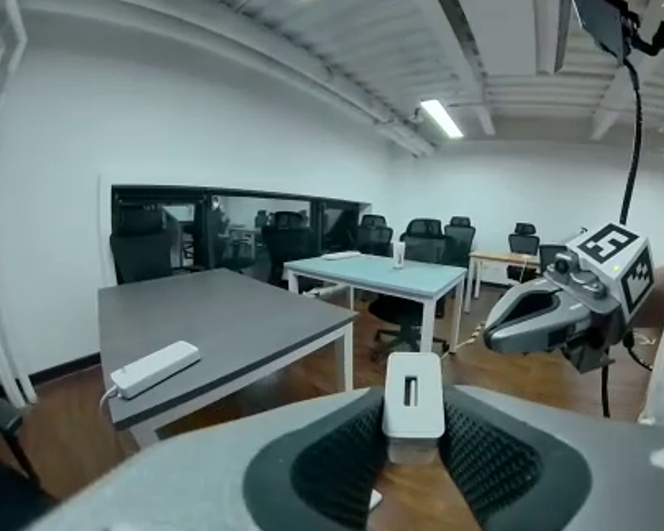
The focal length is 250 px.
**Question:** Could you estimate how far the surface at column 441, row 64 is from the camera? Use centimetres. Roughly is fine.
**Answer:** 189 cm

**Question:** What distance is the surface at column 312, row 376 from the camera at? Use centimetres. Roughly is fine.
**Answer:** 173 cm

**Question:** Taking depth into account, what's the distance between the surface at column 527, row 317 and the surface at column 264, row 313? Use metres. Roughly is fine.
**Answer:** 0.86 m

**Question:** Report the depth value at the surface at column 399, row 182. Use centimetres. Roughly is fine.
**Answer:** 407 cm

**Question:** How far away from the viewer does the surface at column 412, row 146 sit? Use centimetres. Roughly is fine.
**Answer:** 343 cm

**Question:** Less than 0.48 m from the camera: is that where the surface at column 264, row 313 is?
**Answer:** nope

